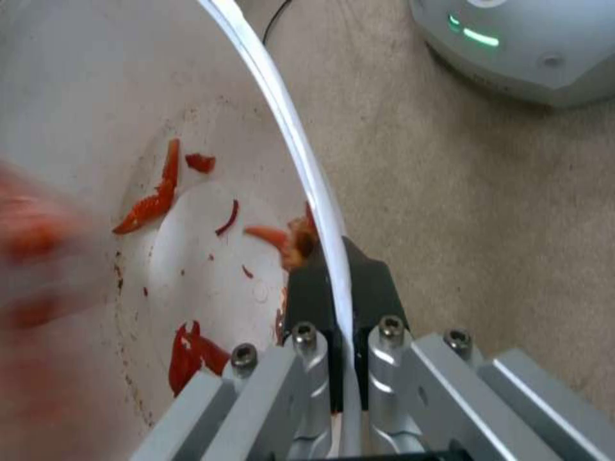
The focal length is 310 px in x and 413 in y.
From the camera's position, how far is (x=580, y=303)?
0.560 m

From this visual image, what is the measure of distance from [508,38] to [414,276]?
15.09 inches

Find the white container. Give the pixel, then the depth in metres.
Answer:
(77, 96), 0.196 metres

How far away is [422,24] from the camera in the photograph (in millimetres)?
603

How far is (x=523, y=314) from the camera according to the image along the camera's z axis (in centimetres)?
60.2

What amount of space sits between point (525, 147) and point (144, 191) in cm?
67.0

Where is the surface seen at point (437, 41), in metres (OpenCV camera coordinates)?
(0.255, -0.279, 0.611)

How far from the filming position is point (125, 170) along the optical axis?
9.24 inches

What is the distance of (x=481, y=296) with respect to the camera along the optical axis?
25.13 inches

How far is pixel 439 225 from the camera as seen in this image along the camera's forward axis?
26.84 inches

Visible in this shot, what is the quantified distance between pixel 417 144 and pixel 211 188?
1.936 feet

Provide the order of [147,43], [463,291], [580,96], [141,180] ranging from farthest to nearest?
[463,291], [580,96], [141,180], [147,43]

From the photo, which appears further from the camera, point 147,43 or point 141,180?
point 141,180

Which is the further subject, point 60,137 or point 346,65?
point 346,65

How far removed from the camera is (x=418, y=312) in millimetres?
702

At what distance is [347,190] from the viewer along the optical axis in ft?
2.618

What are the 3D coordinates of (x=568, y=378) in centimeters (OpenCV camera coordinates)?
(47.5, 20.0, 56.6)

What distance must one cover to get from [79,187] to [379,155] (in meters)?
0.640
